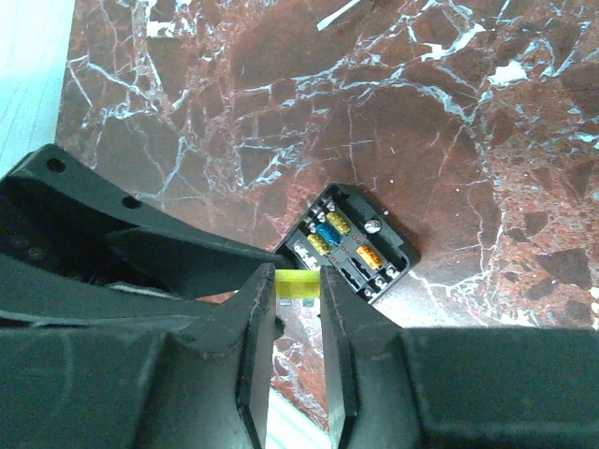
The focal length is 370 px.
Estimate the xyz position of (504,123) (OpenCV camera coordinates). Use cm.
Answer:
(13.3, -6.8, 24.0)

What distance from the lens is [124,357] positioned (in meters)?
0.035

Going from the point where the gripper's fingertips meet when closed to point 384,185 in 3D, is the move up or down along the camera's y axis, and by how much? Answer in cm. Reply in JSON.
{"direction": "up", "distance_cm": 5.1}

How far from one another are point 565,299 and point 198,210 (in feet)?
1.093

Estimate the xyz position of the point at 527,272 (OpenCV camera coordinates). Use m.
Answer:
(0.147, 0.029, 0.238)

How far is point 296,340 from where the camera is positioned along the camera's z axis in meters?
0.341

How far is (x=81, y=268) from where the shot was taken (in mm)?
164

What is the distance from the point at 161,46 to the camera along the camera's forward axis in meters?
0.420

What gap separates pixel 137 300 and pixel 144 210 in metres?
0.047

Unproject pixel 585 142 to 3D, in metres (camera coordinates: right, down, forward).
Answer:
(0.170, -0.051, 0.218)

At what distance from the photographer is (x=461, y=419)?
32mm

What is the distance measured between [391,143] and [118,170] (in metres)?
0.368

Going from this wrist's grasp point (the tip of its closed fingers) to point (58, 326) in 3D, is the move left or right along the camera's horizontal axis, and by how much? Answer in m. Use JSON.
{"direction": "left", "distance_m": 0.077}

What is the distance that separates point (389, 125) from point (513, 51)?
9.1cm

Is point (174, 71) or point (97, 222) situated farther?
point (174, 71)

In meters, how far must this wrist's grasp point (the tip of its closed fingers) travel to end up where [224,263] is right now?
0.038

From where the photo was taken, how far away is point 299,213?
0.330 meters

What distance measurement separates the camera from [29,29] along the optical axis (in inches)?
21.07

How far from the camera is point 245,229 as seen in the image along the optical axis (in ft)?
1.201

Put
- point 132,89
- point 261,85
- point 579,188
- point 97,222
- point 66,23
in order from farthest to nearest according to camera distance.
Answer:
point 66,23 → point 132,89 → point 261,85 → point 579,188 → point 97,222

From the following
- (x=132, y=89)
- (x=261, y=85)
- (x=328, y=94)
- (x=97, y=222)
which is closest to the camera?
(x=97, y=222)

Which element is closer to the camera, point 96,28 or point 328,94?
point 328,94

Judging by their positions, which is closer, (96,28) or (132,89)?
(132,89)

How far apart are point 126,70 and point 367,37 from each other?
325 mm

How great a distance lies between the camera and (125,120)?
46.4 cm

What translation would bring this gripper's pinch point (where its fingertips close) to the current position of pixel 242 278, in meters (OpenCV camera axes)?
(-0.023, 0.007, 0.030)

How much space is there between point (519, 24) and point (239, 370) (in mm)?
271
